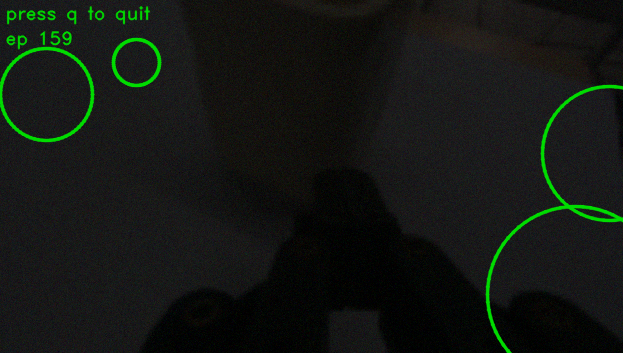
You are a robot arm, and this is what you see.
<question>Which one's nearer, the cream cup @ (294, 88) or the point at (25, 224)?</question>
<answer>The cream cup @ (294, 88)</answer>
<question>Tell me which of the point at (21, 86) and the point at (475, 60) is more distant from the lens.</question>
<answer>The point at (475, 60)</answer>
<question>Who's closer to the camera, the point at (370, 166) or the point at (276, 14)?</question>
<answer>The point at (276, 14)</answer>
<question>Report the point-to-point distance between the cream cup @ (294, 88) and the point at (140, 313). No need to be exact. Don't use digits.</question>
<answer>One hundred seventeen millimetres</answer>
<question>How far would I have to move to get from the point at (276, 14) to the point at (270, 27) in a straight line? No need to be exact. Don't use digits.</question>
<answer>Five millimetres</answer>
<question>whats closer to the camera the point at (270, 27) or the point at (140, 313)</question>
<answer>The point at (270, 27)</answer>
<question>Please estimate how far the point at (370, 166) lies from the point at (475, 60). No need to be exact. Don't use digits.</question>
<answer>One hundred seventy-two millimetres</answer>
